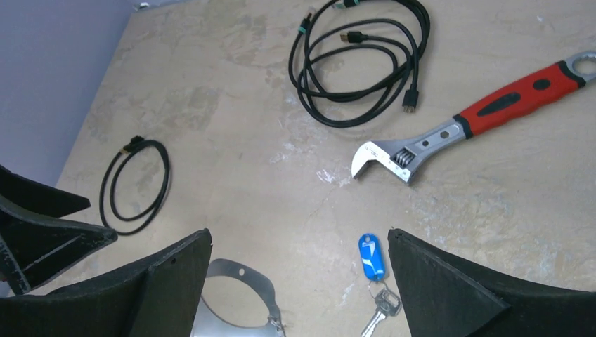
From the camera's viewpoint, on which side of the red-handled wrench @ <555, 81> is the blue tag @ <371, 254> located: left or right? Left
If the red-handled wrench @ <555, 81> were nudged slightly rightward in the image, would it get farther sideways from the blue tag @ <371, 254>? Yes
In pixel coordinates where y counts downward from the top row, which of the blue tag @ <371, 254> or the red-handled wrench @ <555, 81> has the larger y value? The blue tag
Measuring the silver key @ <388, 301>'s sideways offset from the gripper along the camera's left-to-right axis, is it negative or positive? Positive
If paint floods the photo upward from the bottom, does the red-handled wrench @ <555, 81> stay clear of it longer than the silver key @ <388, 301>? Yes
